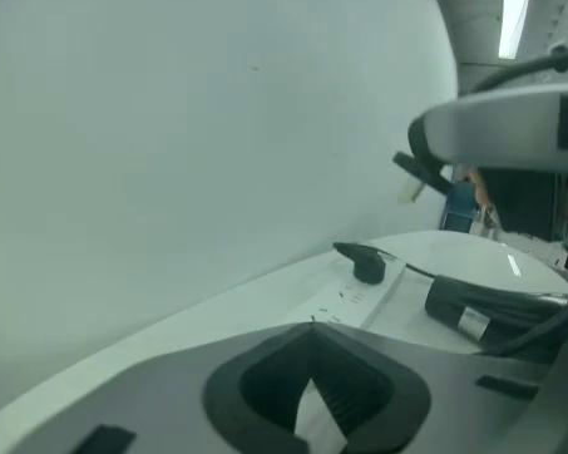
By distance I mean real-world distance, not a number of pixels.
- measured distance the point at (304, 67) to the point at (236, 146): 13.5 centimetres
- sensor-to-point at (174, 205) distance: 17.5 centimetres
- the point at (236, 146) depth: 19.2 centimetres
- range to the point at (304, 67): 19.6 centimetres
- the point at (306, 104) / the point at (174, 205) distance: 19.6 centimetres
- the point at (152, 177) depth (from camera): 15.5 centimetres
